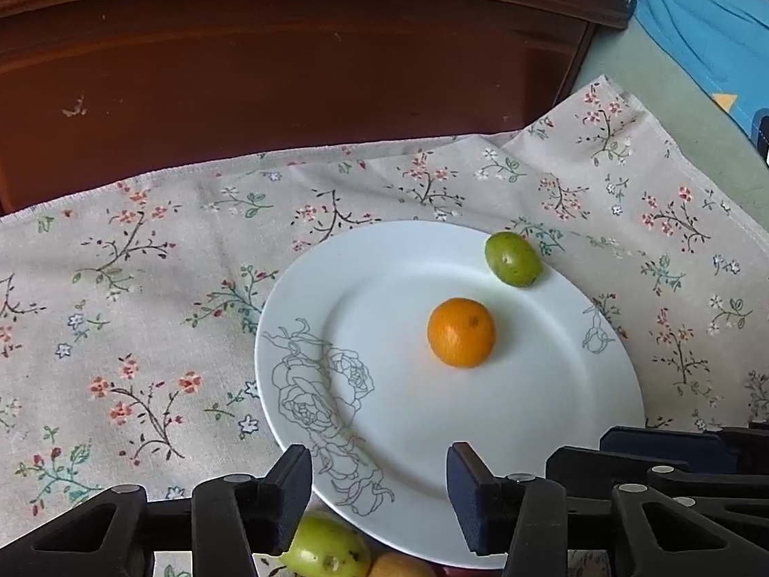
What's the distance from my viewpoint to the green fruit at pixel x=511, y=260?
(A) 292.2 cm (B) 135.7 cm (C) 63.1 cm (D) 29.3 cm
-> D
How wide is the orange at pixel x=458, y=327 from the gripper's point of view?
(A) 7.0 cm (B) 3.4 cm
-> B
Do you know how wide the green fruit at pixel x=511, y=260 is?
(A) 3.7 cm (B) 7.3 cm
-> A
Estimate how far from the lens the orange at pixel x=458, y=327 is.
(A) 24.9 cm (B) 42.6 cm
-> A
